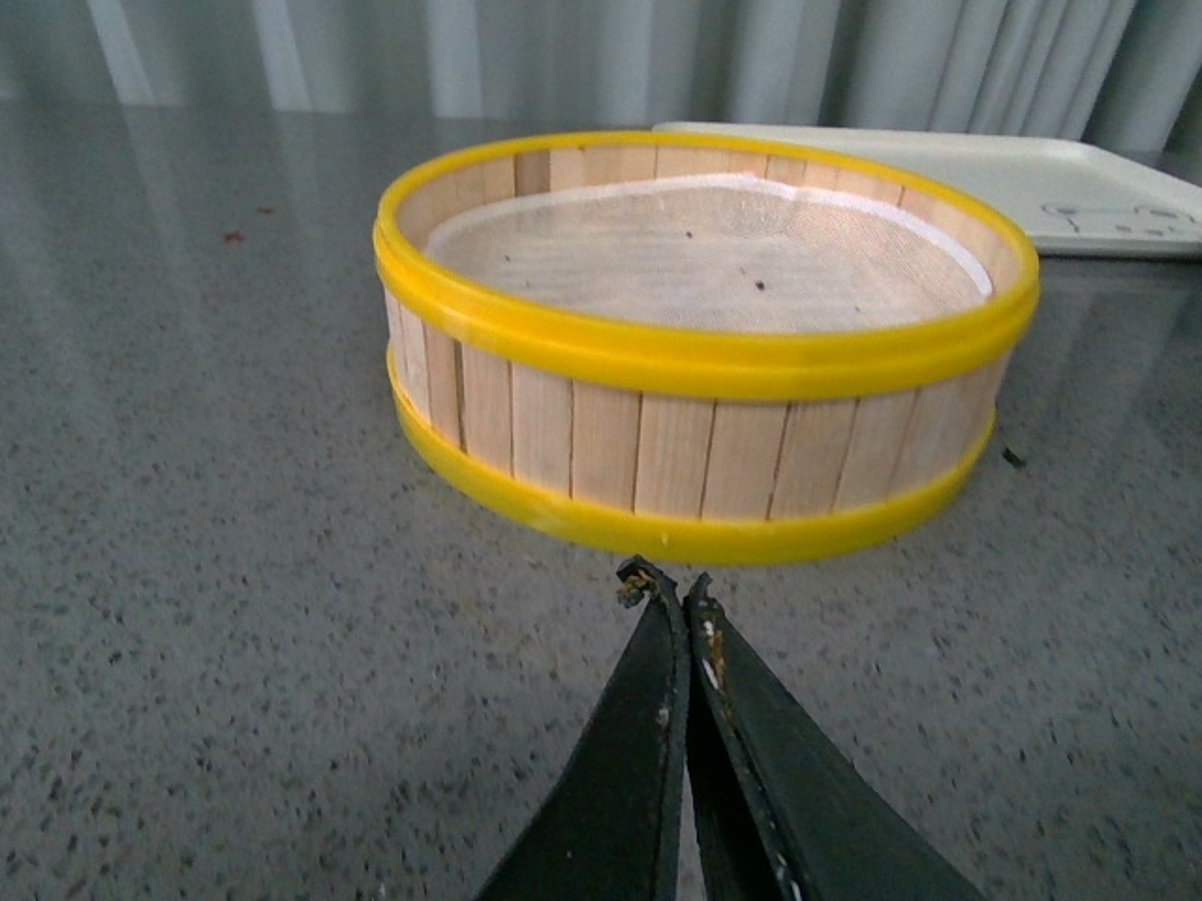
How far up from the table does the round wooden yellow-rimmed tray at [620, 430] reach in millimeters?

65 mm

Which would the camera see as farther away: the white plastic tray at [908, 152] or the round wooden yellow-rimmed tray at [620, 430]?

The white plastic tray

